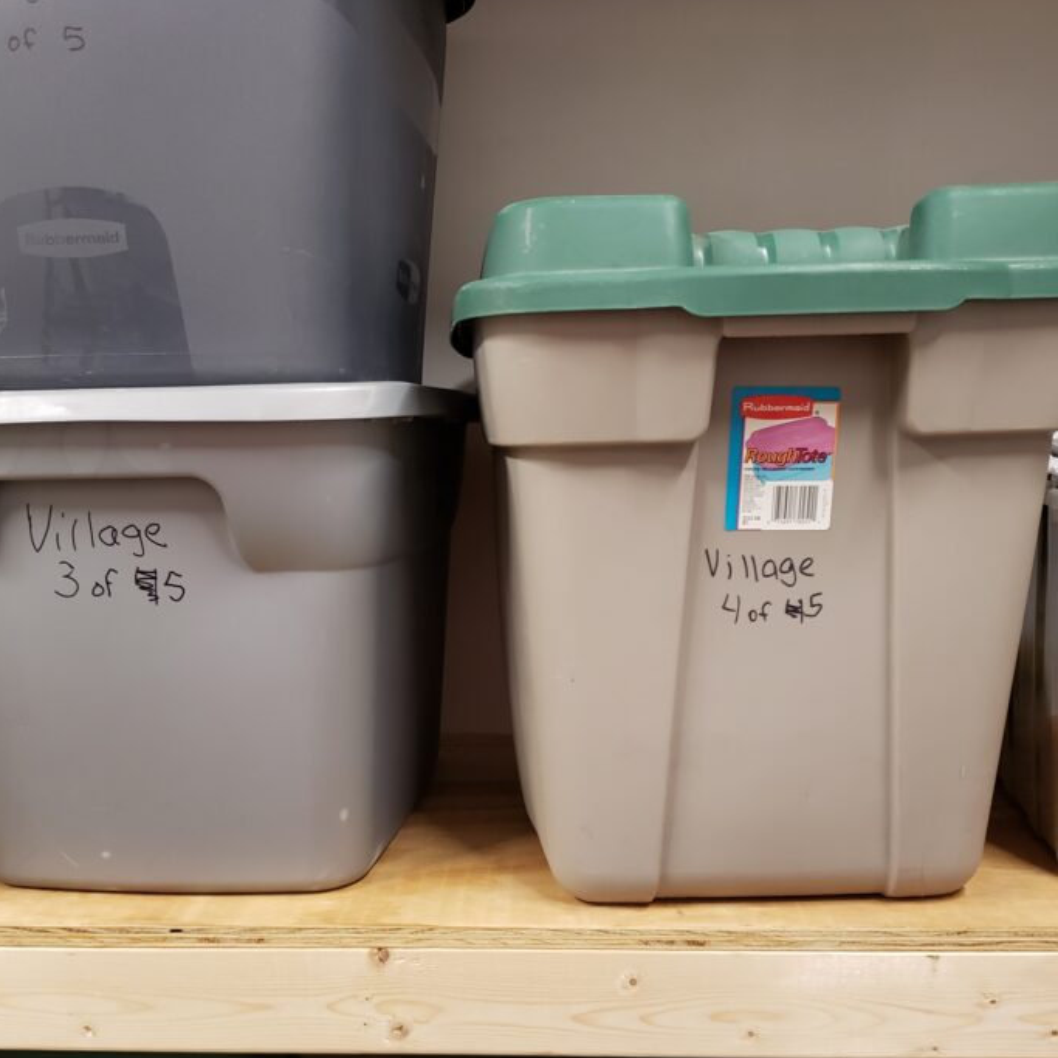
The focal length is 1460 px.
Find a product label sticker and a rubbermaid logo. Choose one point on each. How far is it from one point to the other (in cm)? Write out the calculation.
Product label sticker: pixel (783, 457), depth ≈ 99.2 cm
Rubbermaid logo: pixel (72, 239), depth ≈ 101.6 cm
Offset across the image ≈ 51.4 cm
Depth offset = 101.6 − 99.2 = 2.4 cm
Distance = √(offset across the image² + depth offset²) = √(51.4² + 2.4²) = 51.5 cm
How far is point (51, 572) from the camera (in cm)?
106.3
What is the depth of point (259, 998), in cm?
104.8
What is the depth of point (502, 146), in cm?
146.4
